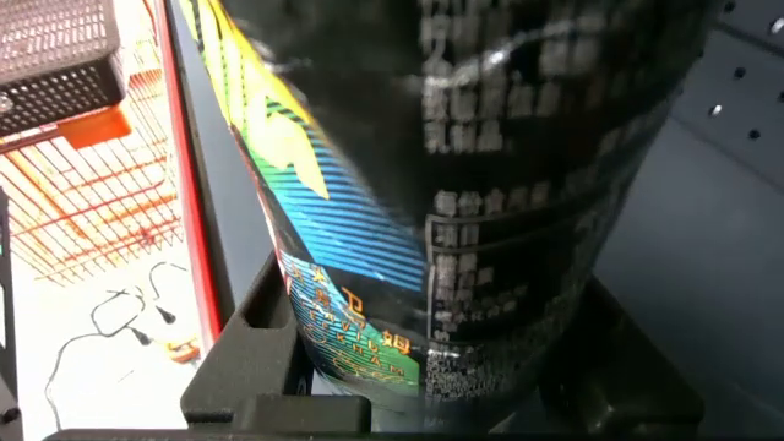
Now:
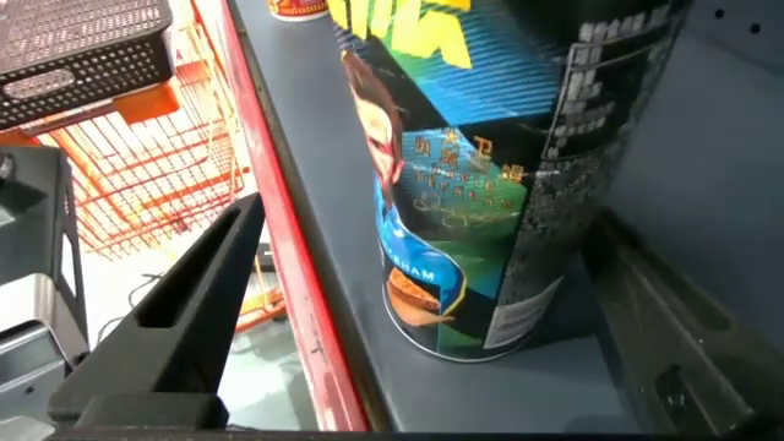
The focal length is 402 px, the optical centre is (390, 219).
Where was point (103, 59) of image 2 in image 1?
[44, 85]
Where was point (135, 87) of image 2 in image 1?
[81, 111]
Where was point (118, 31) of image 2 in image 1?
[63, 50]
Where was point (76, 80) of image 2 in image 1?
[15, 106]
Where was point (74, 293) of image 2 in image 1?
[3, 345]
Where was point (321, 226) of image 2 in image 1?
[234, 300]
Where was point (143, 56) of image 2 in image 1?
[89, 81]
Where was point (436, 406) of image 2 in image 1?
out of view
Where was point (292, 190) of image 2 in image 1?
[210, 257]
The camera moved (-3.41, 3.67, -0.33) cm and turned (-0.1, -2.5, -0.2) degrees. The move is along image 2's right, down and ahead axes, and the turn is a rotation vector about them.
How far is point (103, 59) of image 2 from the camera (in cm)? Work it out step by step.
Match in image 1: (44, 85)
Lens distortion: small
Corrected for the turn = (44, 85) rotated by (0.1, 2.5, 0.2) degrees = (74, 88)
Shift in x = 74 - 103 = -29 px
Pixels from centre = 74 - 390 = -316 px
Depth = (focal length * move right - pixels from centre * move ahead) / shift = (402 * (-3.41) - (-316) * (-0.33)) / (-29) = (-1370.82 - 104.28) / (-29) = -1475.1 / (-29) = 50.9 cm
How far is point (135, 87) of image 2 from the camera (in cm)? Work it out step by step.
Match in image 1: (81, 111)
Lens distortion: small
Corrected for the turn = (81, 111) rotated by (0.1, 2.5, 0.2) degrees = (108, 113)
Shift in x = 108 - 135 = -27 px
Pixels from centre = 108 - 390 = -282 px
Depth = (focal length * move right - pixels from centre * move ahead) / shift = (402 * (-3.41) - (-282) * (-0.33)) / (-27) = (-1370.82 - 93.06) / (-27) = -1463.88 / (-27) = 54.2 cm
